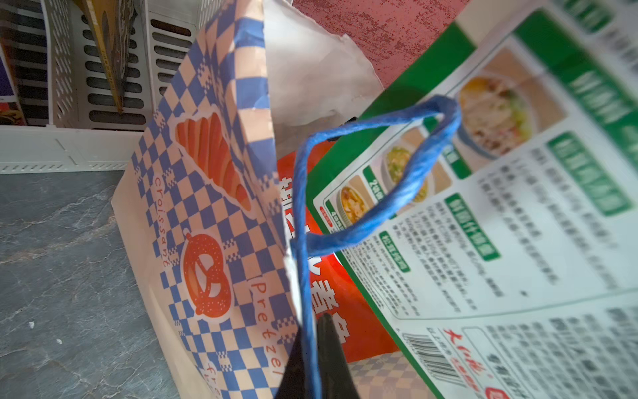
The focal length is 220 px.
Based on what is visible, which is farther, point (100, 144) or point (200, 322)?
point (100, 144)

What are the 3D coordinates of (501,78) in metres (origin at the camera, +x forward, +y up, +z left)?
(0.083, 0.041, -0.068)

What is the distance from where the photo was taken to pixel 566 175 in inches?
3.01

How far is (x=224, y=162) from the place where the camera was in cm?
11.6

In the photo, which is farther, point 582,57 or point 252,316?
point 252,316

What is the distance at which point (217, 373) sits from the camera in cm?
16.5

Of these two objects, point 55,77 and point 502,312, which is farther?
point 55,77

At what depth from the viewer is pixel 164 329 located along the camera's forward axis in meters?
0.22

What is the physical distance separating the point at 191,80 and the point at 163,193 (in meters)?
0.09

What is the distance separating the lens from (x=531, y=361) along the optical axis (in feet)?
0.34

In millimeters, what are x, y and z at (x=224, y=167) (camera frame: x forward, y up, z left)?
(117, 15, 48)

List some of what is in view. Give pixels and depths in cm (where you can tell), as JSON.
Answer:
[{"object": "red packet", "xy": [332, 276]}, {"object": "cream packet", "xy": [482, 206], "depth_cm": 9.7}, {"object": "blue cord handle", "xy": [379, 206]}]

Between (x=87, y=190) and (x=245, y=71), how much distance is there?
12.40 inches

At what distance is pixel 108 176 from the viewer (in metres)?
0.28

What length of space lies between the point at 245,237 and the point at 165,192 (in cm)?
8.7

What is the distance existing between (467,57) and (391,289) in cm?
12.2

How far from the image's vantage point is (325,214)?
6.95 inches

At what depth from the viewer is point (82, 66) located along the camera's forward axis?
0.30 metres
